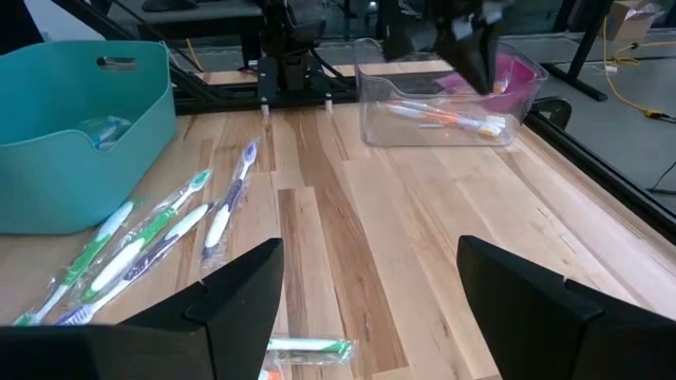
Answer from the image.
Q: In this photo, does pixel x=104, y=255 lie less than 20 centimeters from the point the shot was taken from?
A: No
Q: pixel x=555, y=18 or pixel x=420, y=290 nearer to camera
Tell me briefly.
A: Pixel x=420, y=290.
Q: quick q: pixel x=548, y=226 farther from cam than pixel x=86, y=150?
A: Yes
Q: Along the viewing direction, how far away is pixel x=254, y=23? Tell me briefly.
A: Roughly 85.6 centimeters from the viewpoint.
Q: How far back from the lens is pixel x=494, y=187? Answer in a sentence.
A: The depth is 42.9 centimeters.
